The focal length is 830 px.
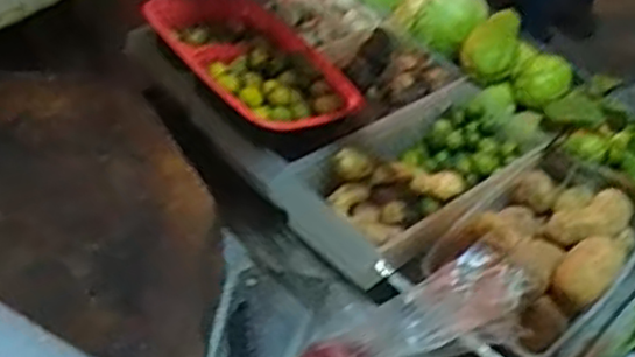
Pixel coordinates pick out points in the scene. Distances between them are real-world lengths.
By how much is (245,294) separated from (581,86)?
43.9cm

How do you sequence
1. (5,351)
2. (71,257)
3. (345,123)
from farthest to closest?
(345,123)
(71,257)
(5,351)

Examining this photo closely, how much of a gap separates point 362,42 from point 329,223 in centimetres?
25.1

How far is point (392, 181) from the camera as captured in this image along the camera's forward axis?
31.96 inches

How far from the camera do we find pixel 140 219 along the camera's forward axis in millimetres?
780

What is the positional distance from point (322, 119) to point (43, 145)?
0.906 feet

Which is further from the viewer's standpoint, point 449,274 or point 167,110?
point 167,110

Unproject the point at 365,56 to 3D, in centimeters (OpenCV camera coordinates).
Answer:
(5.5, -13.7, 95.0)

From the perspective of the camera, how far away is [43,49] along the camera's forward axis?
0.881 m

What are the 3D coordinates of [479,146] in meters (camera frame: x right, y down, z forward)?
(0.183, -0.037, 0.925)

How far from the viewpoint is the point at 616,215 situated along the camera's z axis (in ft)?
2.599

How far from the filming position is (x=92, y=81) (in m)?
0.887

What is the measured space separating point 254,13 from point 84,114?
199mm

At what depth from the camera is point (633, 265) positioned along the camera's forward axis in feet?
2.647

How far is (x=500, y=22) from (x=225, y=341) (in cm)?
48.4

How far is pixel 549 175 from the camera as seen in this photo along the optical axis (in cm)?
83.7

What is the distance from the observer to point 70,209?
2.625 ft

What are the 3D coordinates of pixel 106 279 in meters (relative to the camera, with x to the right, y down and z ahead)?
(-0.179, 0.087, 0.735)

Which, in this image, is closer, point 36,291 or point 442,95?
point 36,291

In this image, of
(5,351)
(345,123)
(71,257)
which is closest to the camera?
(5,351)

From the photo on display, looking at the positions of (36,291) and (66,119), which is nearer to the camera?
(36,291)

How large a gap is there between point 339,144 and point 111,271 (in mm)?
242

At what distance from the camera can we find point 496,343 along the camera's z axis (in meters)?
0.719
